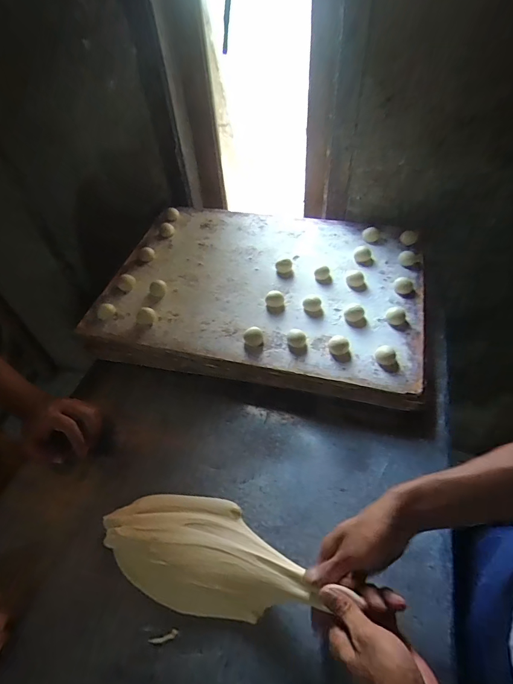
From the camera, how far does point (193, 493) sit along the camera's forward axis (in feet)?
1.766

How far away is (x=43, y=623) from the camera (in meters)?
0.446

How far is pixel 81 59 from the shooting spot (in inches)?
31.77

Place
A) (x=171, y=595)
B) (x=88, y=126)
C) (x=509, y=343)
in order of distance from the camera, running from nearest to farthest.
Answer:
1. (x=171, y=595)
2. (x=88, y=126)
3. (x=509, y=343)

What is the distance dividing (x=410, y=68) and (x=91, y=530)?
0.824 metres

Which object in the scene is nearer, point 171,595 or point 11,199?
point 171,595

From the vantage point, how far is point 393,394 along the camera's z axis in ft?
1.857

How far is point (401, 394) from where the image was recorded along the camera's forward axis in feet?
1.849

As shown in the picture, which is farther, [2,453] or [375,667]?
[2,453]

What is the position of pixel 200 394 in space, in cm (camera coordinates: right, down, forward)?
(-9.9, 9.1, 65.0)

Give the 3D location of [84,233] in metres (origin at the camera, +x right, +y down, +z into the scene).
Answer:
(-0.550, -0.348, 1.186)

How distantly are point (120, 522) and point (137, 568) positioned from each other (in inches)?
2.50

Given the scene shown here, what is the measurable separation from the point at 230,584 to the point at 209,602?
34 millimetres

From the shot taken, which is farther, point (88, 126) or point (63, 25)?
point (88, 126)

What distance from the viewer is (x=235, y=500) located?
1.720 ft

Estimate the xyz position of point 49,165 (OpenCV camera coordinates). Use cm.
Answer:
(-56.9, -48.6, 102.1)

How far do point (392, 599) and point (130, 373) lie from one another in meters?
0.534

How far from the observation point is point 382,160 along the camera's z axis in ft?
2.594

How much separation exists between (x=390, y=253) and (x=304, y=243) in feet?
0.581

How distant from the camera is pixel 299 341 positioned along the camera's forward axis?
624 millimetres

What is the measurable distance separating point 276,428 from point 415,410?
0.227 meters

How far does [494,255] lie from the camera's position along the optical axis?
85.2cm

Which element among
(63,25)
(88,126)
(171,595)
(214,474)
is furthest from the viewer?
(88,126)
